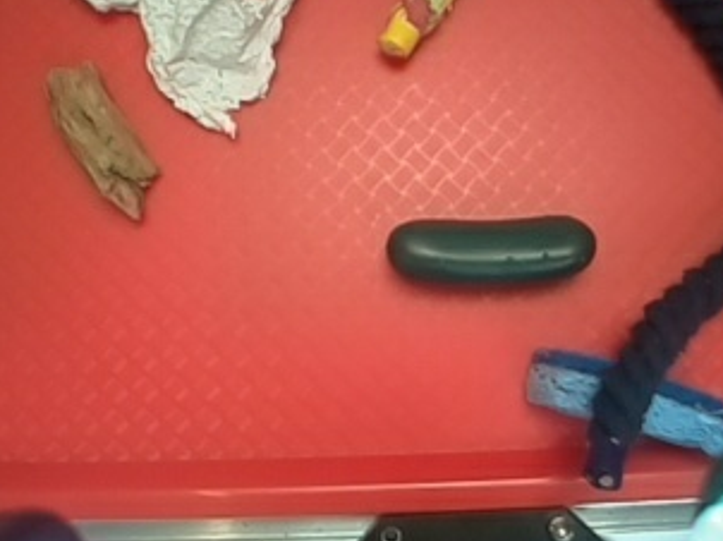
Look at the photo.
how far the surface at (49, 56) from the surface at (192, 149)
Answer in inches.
The distance is about 2.7 inches.

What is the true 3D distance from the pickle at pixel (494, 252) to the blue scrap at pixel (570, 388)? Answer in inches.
Around 2.2 inches.

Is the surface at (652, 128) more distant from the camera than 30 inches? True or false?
false

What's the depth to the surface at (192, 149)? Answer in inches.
Approximately 12.1 inches.

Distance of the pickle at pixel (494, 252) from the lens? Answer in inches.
It's roughly 11.0 inches from the lens.

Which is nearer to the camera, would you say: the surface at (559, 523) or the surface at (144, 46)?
It's the surface at (559, 523).

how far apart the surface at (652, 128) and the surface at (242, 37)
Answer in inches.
That's roughly 6.4 inches.

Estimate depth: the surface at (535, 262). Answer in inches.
That's 11.0 inches.

